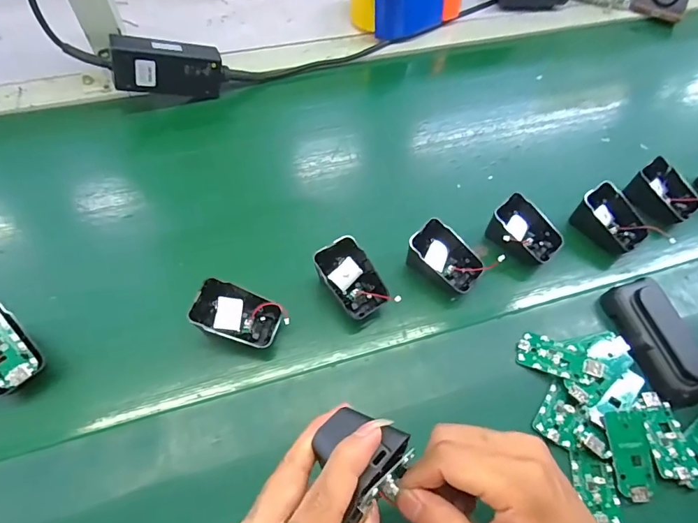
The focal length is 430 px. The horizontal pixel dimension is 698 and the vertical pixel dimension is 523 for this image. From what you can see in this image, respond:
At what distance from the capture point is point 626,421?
0.33 metres

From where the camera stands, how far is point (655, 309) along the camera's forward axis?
0.37 meters

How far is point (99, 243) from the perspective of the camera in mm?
476

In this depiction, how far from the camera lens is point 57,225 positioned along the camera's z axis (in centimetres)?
45.7

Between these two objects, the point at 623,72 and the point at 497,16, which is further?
the point at 623,72

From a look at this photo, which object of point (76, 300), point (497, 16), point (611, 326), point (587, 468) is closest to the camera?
point (587, 468)

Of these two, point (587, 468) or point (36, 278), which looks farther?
point (36, 278)

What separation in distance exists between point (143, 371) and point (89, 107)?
33.4 centimetres

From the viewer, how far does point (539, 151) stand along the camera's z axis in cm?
50.6

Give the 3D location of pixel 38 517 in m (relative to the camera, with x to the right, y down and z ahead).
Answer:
(-0.220, 0.182, 0.299)

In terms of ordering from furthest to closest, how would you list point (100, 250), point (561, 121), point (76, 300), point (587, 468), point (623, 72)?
1. point (623, 72)
2. point (561, 121)
3. point (100, 250)
4. point (76, 300)
5. point (587, 468)

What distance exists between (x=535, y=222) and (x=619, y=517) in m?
0.25

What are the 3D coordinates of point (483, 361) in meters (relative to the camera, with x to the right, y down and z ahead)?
(0.115, 0.085, 0.364)

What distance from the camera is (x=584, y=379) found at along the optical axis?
34.5 cm

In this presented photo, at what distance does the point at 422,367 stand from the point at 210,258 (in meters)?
0.31

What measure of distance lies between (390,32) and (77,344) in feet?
1.81

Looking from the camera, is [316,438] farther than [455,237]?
No

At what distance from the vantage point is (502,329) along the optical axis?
0.38 metres

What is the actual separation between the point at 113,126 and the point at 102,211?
0.383ft

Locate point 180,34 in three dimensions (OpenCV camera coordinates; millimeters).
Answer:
(-236, -317, 619)

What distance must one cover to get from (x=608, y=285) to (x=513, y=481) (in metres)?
0.28

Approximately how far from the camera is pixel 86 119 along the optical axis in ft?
1.75

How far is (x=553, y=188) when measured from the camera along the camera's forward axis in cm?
47.6
